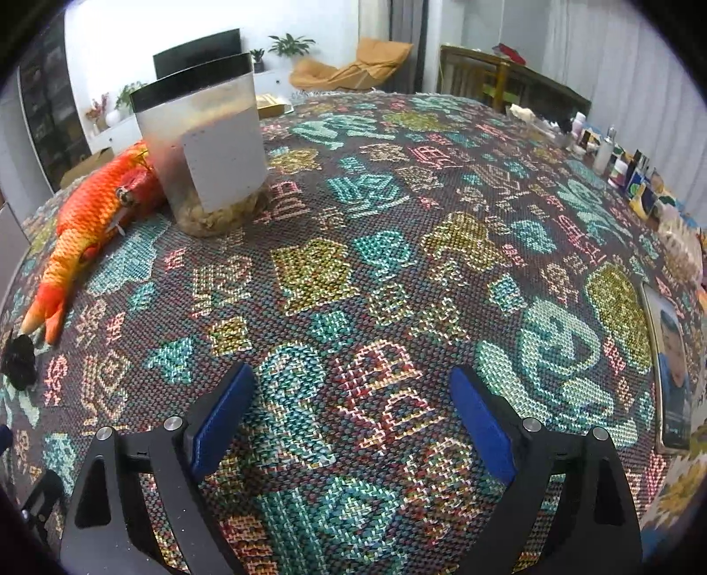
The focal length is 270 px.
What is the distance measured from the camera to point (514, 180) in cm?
23.8

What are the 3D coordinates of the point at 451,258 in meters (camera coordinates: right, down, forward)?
(0.061, -0.021, 0.156)

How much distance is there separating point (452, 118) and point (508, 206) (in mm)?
272

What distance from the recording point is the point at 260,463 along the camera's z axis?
3.58 inches

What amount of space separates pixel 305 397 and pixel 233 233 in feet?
0.412

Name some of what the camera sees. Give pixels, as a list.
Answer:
- photo card [671,367]

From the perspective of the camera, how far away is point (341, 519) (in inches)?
3.05

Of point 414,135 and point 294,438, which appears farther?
point 414,135

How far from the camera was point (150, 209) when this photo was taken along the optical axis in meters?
0.182

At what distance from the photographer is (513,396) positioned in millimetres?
104

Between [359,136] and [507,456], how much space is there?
32.4 cm

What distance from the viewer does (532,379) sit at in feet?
0.357

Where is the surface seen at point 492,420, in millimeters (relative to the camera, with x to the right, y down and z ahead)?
(45, 41, 72)

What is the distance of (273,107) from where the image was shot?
0.346 m

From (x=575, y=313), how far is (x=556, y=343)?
0.126 feet

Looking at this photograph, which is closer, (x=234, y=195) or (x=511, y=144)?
(x=234, y=195)

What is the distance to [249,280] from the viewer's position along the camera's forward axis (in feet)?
0.490
